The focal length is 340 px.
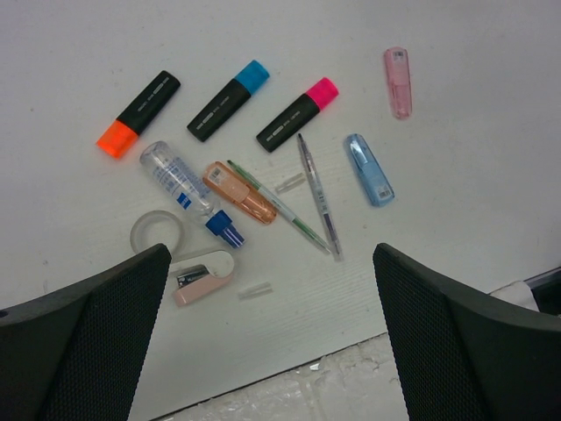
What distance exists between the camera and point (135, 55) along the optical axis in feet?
1.190

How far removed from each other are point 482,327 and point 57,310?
0.096 m

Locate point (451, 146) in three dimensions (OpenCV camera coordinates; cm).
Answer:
(19.9, -7.9, 40.8)

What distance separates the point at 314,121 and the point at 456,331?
0.330m

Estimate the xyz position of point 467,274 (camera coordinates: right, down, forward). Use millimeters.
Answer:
(208, 70, 389)

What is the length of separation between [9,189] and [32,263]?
0.250 feet

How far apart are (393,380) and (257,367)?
0.467 feet

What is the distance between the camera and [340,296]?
1.189 ft

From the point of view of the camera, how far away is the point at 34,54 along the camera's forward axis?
34.7 cm

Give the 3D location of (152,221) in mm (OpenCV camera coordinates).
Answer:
(-131, 8, 336)

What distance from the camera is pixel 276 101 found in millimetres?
381

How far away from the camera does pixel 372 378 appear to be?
0.350m

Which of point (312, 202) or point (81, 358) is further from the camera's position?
point (312, 202)

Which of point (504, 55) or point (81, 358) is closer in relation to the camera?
point (81, 358)

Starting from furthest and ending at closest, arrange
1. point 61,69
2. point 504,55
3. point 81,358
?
point 504,55
point 61,69
point 81,358

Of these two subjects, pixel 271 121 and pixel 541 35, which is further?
pixel 541 35

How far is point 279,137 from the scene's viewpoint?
36.4 cm

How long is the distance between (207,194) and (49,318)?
261 millimetres

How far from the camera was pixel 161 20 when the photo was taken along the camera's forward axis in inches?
14.67

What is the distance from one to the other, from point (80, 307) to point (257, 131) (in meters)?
0.309

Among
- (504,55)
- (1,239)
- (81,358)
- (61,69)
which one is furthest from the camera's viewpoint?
(504,55)

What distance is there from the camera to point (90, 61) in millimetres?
355

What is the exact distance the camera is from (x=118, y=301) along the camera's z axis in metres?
0.105
